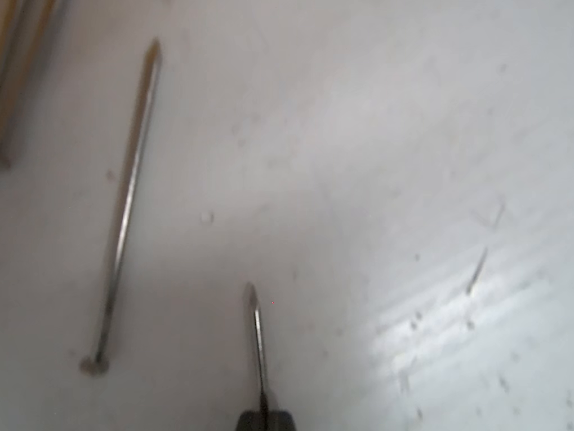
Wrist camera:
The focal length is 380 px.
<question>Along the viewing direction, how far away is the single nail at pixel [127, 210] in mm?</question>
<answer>90</answer>
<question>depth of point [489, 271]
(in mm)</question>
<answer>95</answer>
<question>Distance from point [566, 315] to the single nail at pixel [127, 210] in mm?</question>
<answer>110</answer>
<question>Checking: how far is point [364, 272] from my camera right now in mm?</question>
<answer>94</answer>
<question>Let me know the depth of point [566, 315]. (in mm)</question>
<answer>97</answer>
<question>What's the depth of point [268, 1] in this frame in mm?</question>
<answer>86</answer>
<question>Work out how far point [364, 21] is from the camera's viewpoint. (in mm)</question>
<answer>87</answer>
